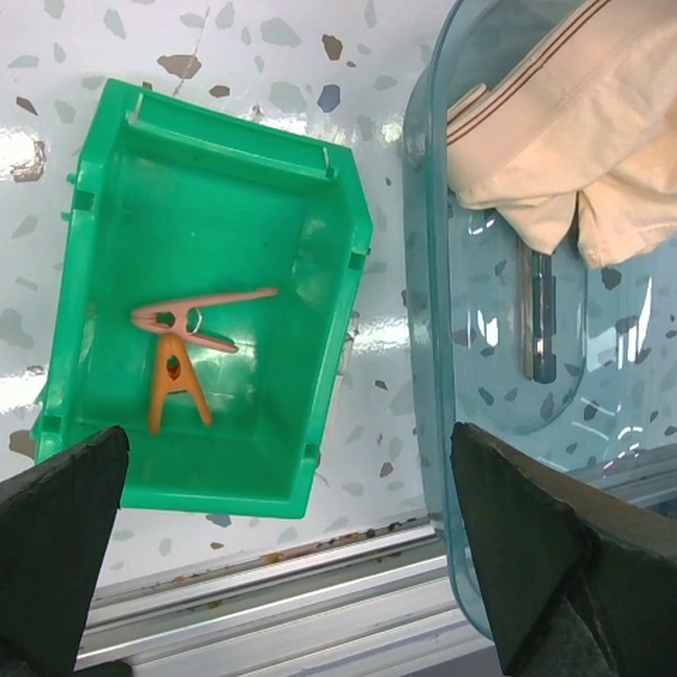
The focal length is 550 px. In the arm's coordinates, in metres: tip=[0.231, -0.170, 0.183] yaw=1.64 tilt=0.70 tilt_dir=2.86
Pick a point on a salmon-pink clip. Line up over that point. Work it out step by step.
Salmon-pink clip: at (178, 309)
Where the gripper would land: (218, 332)
Gap right in the image ~ -0.022 m
Gap up in the image ~ 0.015 m
Image right, in the arm's axes = (cos(yaw), sin(yaw)) = (cos(1.64), sin(1.64)) = (-0.069, 0.998)
Image up, in the arm's axes = (-sin(yaw), cos(yaw)) = (-0.998, -0.069)
Move = gap right * image right + gap up * image up = -0.022 * (-0.069, 0.998) + 0.015 * (-0.998, -0.069) = (-0.013, -0.023) m
Goal = tip + move = (0.231, -0.170) + (-0.013, -0.023) = (0.218, -0.193) m
Length of the move = sqrt((-0.013)**2 + (-0.023)**2) = 0.026 m
Already lined up (within 0.02 m)? 0.026 >= 0.02, so no
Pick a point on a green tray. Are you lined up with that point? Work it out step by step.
Green tray: at (196, 200)
Where the gripper would land: (218, 332)
Gap right in the image ~ -0.009 m
Gap up in the image ~ 0.071 m
Image right, in the arm's axes = (cos(yaw), sin(yaw)) = (cos(1.64), sin(1.64)) = (-0.069, 0.998)
Image up, in the arm's axes = (-sin(yaw), cos(yaw)) = (-0.998, -0.069)
Move = gap right * image right + gap up * image up = -0.009 * (-0.069, 0.998) + 0.071 * (-0.998, -0.069) = (-0.070, -0.014) m
Goal = tip + move = (0.231, -0.170) + (-0.070, -0.014) = (0.161, -0.184) m
Length of the move = sqrt((-0.070)**2 + (-0.014)**2) = 0.071 m
Lined up (within 0.02 m)? 0.071 >= 0.02, so no
